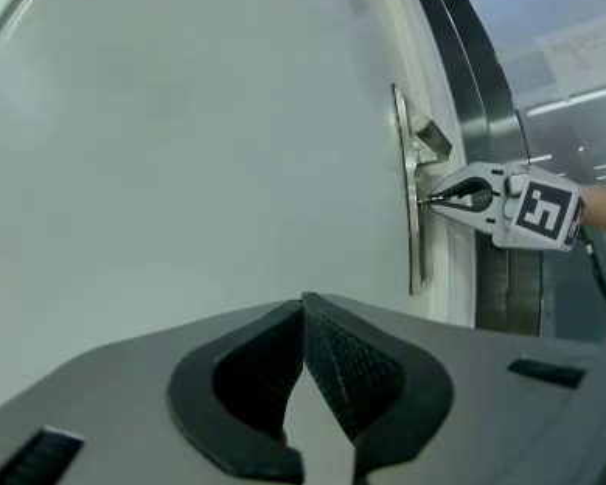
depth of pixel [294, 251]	18.0 cm.
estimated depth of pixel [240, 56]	13.7 cm.
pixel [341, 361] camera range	9.2 cm.
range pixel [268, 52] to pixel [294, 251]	16.9 cm.
